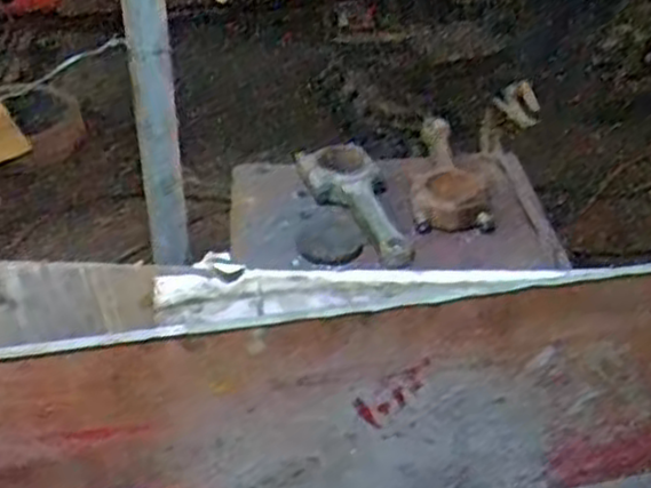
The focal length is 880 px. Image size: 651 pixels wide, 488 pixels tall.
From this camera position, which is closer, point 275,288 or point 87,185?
point 275,288

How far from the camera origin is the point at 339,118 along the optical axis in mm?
2945

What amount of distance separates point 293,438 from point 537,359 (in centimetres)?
36.3

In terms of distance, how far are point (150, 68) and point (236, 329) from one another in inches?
15.25

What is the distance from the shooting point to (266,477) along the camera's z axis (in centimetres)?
130.6

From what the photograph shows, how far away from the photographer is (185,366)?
107.4 cm

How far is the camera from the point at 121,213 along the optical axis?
2.581 metres

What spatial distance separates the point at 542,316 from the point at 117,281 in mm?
561

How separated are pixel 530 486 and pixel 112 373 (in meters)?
0.713

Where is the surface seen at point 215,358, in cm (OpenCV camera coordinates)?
(-13.6, 14.1, 107.8)

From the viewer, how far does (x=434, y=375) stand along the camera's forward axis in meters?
1.223

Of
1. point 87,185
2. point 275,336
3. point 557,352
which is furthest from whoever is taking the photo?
point 87,185

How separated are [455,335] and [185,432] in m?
0.383

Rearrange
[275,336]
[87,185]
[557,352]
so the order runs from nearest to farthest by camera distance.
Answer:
[275,336], [557,352], [87,185]

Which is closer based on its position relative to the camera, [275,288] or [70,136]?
[275,288]

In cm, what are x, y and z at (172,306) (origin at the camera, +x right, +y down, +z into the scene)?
(-19.2, 7.9, 109.5)

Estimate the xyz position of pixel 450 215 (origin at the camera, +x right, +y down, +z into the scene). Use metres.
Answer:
(0.192, -0.044, 1.359)

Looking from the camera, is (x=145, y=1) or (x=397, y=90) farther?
(x=397, y=90)

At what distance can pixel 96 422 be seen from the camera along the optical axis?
1118mm

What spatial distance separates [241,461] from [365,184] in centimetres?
45.8

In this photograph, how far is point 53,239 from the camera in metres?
2.650

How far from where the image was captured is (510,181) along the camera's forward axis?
1.389 m

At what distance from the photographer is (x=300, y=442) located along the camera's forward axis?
1.272 m
